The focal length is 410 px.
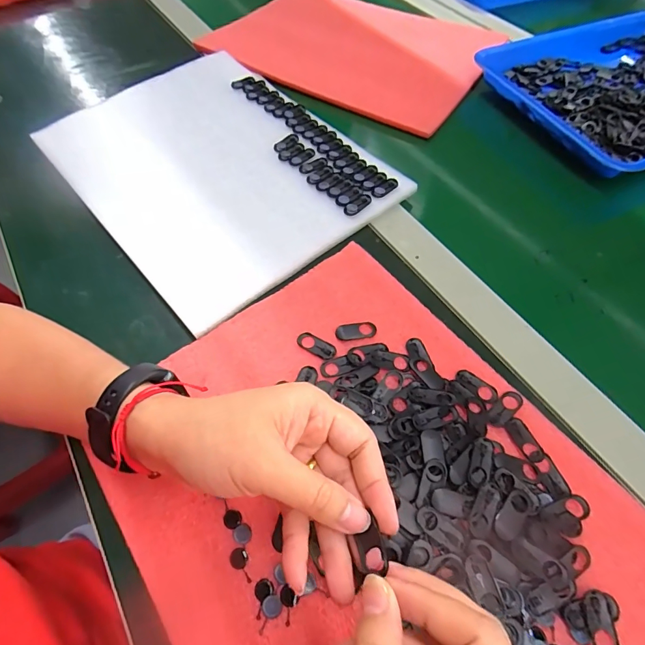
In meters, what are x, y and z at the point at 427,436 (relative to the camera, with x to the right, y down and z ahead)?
(0.068, 0.073, 0.265)

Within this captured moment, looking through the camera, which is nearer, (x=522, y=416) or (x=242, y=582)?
(x=242, y=582)

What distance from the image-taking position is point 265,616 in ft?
0.746

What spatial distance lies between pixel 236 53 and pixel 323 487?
24.18 inches

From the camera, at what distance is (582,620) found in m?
0.224

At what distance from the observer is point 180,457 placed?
0.643 ft

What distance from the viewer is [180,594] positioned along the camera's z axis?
9.19 inches

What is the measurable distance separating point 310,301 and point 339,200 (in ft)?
0.376

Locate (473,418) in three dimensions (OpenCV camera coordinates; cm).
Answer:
(10.4, 6.6, 28.3)

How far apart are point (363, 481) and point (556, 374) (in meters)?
0.197

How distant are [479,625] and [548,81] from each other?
1.964 feet

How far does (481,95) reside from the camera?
0.562 m

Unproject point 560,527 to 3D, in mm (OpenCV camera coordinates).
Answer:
(142, 122, 245)

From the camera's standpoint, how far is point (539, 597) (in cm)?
22.9

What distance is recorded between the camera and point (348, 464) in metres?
0.223

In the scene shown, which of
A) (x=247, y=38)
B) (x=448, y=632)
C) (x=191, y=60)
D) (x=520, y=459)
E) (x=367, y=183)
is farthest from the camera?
(x=247, y=38)

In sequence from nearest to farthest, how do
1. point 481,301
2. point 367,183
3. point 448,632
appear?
1. point 448,632
2. point 481,301
3. point 367,183

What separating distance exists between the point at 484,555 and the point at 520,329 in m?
0.176

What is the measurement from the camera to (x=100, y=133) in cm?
44.7

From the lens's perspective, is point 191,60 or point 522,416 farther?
point 191,60

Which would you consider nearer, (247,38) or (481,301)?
(481,301)

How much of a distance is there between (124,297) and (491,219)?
2.274 feet

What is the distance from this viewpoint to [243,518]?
254 millimetres
